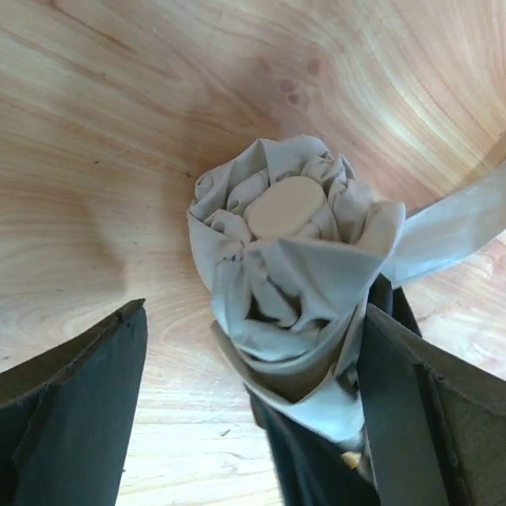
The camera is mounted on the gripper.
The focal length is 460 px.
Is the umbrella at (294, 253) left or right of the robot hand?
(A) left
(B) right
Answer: (B) right
